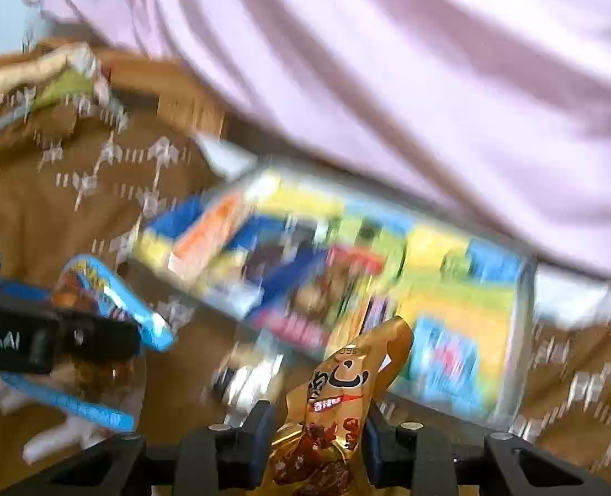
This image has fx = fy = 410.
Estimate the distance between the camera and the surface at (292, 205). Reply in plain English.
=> The distance between the lens and the surface at (292, 205) is 50.5 centimetres.
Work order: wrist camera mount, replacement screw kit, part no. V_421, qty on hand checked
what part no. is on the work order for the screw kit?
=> The part number listed is V_421.
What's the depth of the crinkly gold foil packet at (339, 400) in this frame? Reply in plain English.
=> In camera coordinates, the crinkly gold foil packet at (339, 400) has a depth of 12.5 centimetres.
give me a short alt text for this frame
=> Gripper holding a snack packet near a bin
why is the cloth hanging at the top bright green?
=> It's not green, it's pale pink-lilac.
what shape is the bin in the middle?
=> The bin is rectangular.
